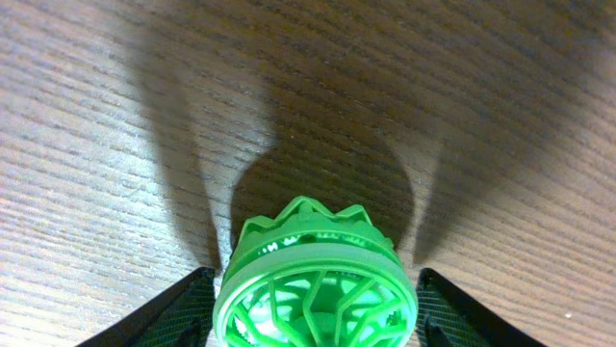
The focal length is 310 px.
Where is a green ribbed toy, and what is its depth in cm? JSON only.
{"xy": [318, 290], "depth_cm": 7.0}
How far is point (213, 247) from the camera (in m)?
0.10
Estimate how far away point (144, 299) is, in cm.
10.5
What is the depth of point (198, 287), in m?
0.08
